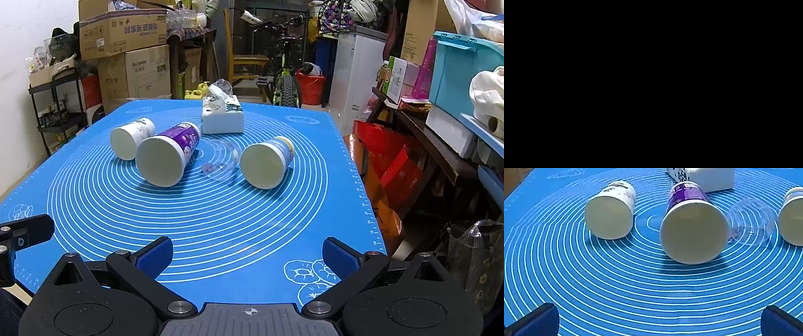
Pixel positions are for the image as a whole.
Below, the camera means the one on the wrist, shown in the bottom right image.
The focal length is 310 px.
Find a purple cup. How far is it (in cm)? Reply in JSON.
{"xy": [691, 223], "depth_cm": 34.7}
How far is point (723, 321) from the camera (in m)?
0.29
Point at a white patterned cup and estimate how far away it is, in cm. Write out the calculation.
Pixel: (611, 210)
Edges: (585, 207), (635, 211)
Size in pixels = √((635 - 585)² + (211 - 207)²) = 50 px
True size ≈ 6.8 cm
Depth = focal length × true size / size in pixels = 310 × 6.8 / 50 = 42.2 cm
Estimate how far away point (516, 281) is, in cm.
35.3
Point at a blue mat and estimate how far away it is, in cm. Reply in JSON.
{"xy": [661, 305], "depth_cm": 31.6}
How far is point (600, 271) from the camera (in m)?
0.37
